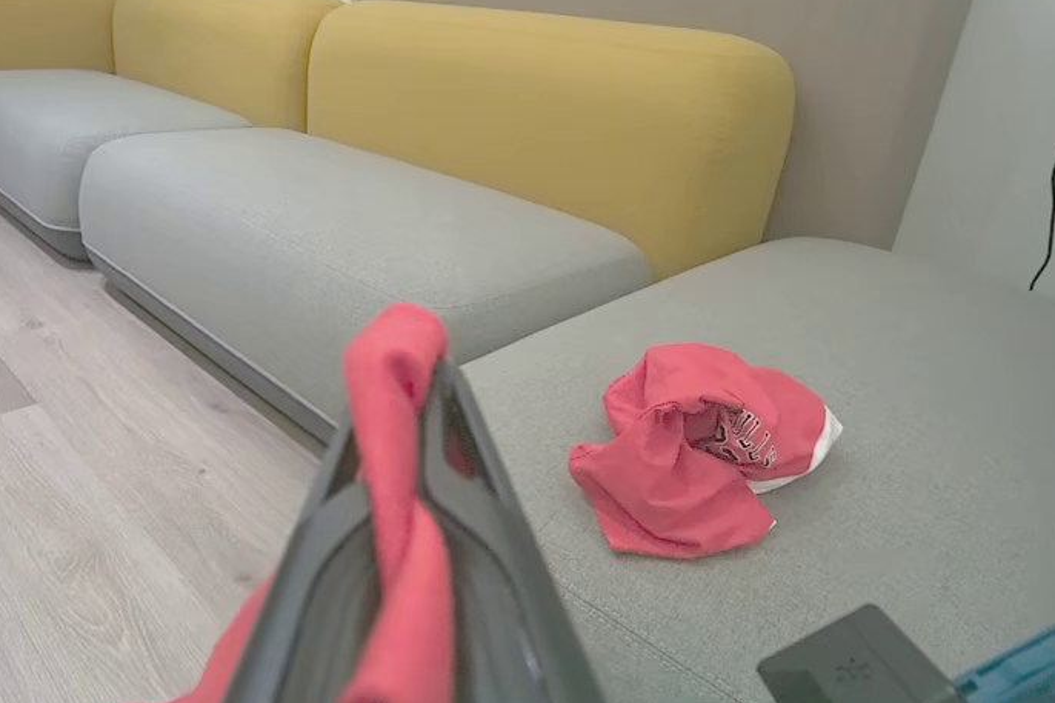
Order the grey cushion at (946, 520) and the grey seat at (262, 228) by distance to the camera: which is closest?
The grey cushion.
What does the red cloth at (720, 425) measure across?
Approx. 5.6 inches.
